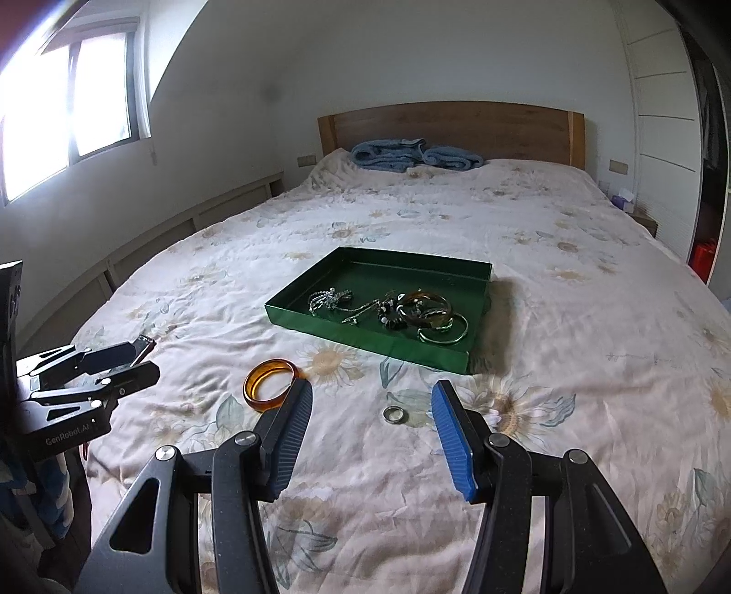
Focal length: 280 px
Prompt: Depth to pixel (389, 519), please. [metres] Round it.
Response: 0.18 m

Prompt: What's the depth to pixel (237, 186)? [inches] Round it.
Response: 66 in

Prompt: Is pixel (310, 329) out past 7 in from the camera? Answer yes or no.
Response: yes

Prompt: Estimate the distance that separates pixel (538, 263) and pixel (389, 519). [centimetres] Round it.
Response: 50 cm

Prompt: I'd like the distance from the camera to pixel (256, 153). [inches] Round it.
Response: 70 in

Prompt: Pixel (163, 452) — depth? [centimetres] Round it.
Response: 6 cm

